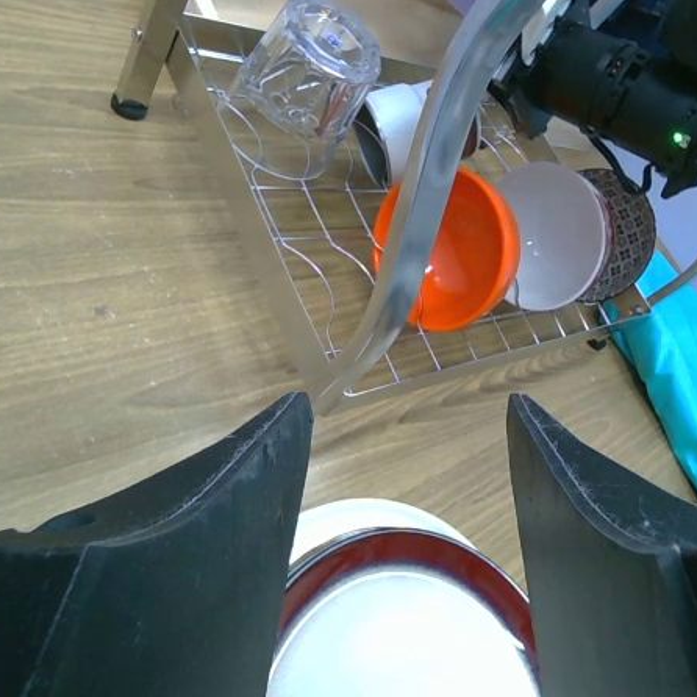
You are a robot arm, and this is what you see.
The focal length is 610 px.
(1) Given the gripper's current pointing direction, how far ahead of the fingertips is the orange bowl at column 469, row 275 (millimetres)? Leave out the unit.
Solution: 209
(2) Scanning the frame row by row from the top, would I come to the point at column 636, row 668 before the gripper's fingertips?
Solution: no
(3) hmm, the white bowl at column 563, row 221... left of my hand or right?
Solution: right
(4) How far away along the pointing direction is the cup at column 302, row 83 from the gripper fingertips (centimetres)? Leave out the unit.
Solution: 26.0
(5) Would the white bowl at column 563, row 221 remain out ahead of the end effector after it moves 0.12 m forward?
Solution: yes
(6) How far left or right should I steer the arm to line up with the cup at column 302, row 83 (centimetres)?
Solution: left by 7.1
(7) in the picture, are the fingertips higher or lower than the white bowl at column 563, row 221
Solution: lower
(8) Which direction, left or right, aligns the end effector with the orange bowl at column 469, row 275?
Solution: right
